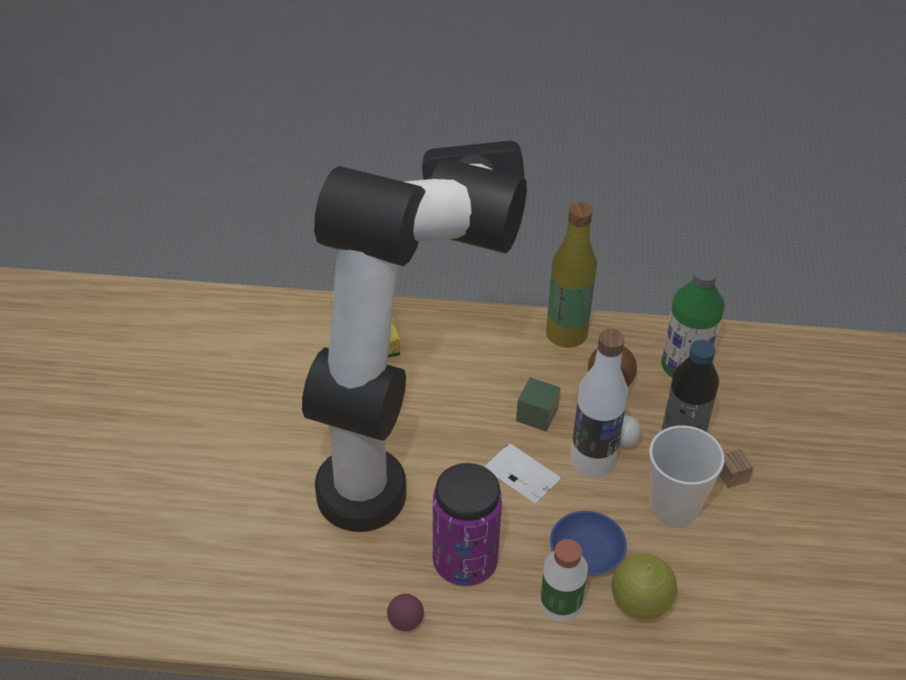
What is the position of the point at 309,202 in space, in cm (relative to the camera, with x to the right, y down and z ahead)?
(-33.2, -31.8, 293.5)

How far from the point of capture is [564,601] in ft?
4.76

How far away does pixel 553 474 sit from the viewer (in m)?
1.63

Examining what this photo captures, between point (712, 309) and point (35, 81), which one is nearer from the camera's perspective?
point (712, 309)

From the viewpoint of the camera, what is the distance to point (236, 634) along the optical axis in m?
1.47

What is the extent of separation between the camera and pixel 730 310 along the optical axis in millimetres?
2712

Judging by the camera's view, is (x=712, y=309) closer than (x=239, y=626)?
No

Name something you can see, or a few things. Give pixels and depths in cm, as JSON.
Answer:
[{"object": "ball", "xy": [405, 612], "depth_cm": 144.5}, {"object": "bottle", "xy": [563, 582], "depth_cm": 142.6}]

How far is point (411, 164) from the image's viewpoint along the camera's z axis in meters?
3.04

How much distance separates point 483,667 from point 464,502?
0.639 ft

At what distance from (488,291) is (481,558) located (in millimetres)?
1321

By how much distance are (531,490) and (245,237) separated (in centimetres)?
142.6

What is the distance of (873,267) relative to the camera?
281.0 cm

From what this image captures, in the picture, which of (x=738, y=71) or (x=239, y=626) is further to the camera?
(x=738, y=71)

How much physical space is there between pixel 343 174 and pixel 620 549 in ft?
1.88

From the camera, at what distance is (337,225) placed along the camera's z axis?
131.5 centimetres

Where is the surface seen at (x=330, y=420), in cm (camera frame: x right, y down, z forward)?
(-14.0, 9.1, 143.8)

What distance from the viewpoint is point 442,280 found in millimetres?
2764
